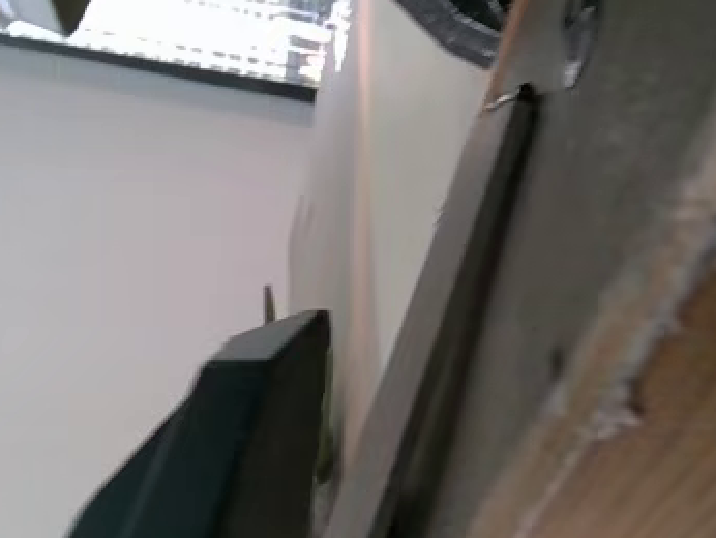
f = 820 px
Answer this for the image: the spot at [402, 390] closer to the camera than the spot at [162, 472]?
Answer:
nope
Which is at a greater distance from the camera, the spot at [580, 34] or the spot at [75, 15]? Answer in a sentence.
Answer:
It's the spot at [75, 15].
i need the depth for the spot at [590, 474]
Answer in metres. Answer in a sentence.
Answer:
It's about 0.065 m away.
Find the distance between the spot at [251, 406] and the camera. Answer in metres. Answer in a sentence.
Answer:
It's roughly 0.078 m from the lens.
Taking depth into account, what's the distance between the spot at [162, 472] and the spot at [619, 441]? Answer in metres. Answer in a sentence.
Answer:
That's roughly 0.038 m.
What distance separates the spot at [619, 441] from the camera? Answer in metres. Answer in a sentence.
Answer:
The depth is 0.064 m.
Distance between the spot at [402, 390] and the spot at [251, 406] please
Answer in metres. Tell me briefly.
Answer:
Somewhere around 0.044 m.
